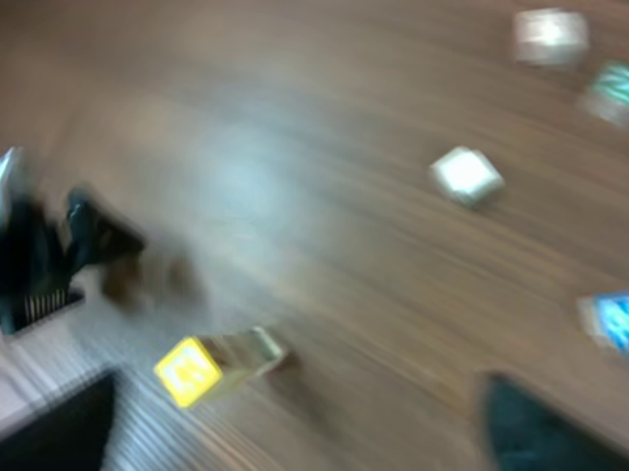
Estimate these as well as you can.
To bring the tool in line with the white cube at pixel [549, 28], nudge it right.
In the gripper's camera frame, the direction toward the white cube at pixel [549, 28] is up.
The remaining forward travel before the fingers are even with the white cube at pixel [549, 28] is thirty-two centimetres.
